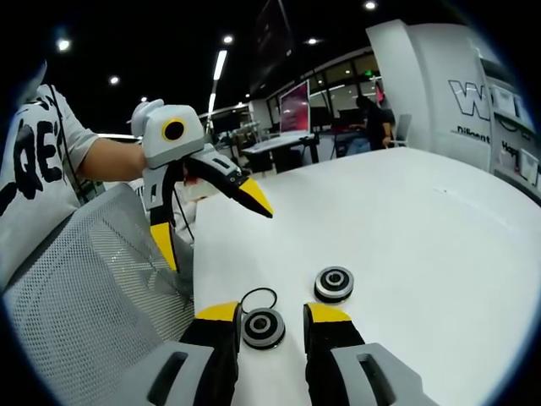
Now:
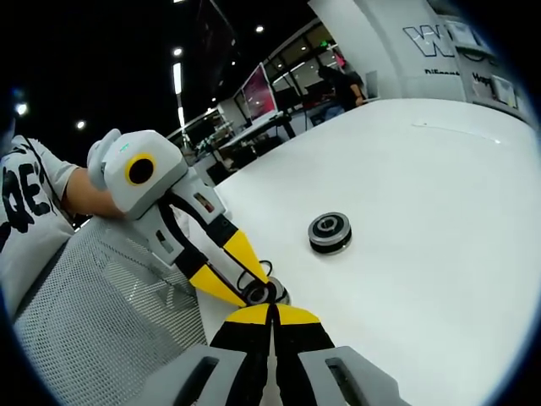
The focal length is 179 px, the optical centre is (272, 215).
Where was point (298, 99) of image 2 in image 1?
[329, 120]
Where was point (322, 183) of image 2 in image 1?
[336, 227]
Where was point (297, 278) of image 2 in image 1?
[294, 317]
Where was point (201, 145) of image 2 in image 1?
[222, 136]
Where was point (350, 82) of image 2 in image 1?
[383, 119]
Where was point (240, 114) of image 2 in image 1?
[268, 117]
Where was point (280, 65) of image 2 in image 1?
[320, 81]
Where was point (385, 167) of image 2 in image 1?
[397, 230]
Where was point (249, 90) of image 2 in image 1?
[288, 102]
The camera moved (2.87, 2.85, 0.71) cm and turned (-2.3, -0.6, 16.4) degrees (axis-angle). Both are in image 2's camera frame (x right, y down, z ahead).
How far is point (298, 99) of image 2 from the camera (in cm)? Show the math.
Match in image 1: (329, 120)
Lens distortion: too large to triangulate
Estimated depth ≈ 199.1 cm
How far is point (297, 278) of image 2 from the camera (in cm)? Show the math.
Match in image 1: (294, 317)
Lens distortion: too large to triangulate
Estimated depth ≈ 15.5 cm
